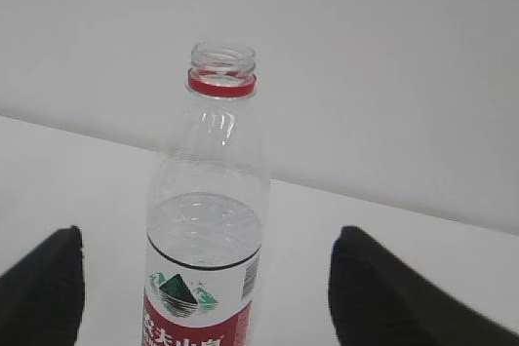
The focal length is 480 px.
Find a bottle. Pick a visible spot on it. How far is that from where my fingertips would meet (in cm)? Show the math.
Where the fingertips would meet: at (204, 244), depth ≈ 12.1 cm
Bottle: at (201, 258), depth ≈ 23.0 cm
Ahead = object depth − fingertip depth = 23.0 − 12.1 = 10.9 cm
Right of the fingertips ≈ -0.3 cm
Down from the fingertips ≈ 3.0 cm
Total distance = √(ahead² + right² + down²) = √(10.9² + (-0.3)² + 3.0²) = 11.3 cm
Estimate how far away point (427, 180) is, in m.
0.506
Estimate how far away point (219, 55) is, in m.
0.217
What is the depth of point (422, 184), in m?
0.510
